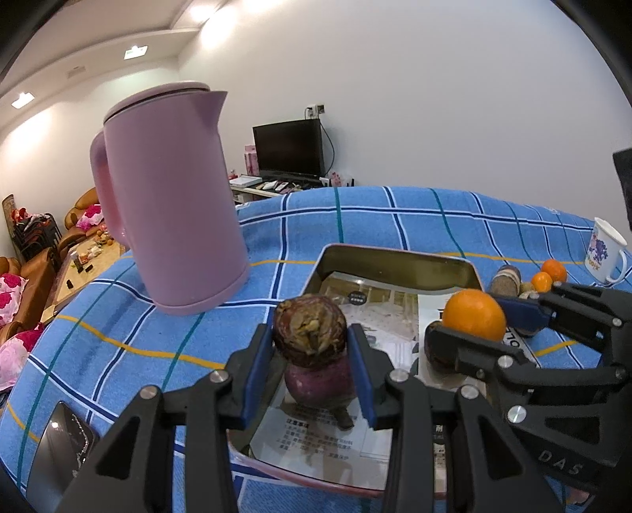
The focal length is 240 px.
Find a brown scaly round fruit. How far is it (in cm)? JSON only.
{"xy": [310, 324], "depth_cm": 11.2}
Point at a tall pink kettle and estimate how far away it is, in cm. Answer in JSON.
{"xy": [157, 155], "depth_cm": 15.5}
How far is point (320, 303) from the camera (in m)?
0.122
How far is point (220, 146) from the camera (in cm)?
21.4
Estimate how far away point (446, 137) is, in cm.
102.7
